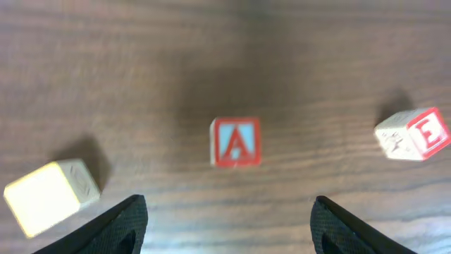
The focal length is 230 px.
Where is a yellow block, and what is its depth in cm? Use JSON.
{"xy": [48, 194], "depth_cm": 12.8}
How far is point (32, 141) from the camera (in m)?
0.155
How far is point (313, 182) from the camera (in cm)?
18.2
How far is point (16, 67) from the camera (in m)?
0.158
